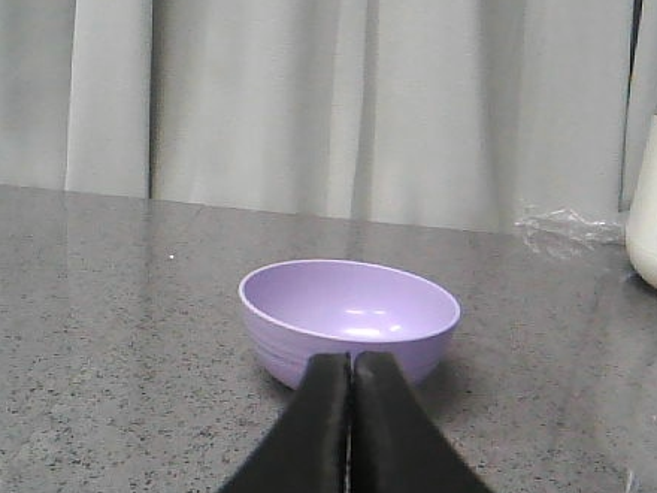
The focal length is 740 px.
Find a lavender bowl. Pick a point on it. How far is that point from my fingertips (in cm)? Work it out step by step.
Where the fingertips would meet: at (354, 407), depth ≈ 12.0 cm
Lavender bowl: at (306, 307), depth ≈ 49.3 cm
Ahead = object depth - fingertip depth = 49.3 - 12.0 = 37.3 cm
Right of the fingertips ≈ -3.2 cm
Down from the fingertips ≈ 2.6 cm
Total distance = sqrt(ahead^2 + right^2 + down^2) = sqrt(37.3^2 + (-3.2)^2 + 2.6^2) = 37.5 cm
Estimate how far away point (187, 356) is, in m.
0.477
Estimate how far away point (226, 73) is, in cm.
85.3
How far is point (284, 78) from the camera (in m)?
0.846
